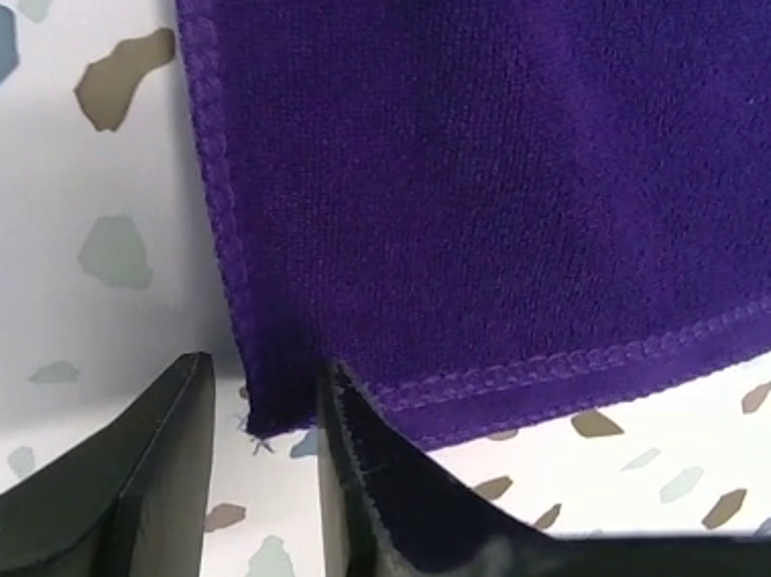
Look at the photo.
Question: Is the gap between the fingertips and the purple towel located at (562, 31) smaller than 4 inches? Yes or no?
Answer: Yes

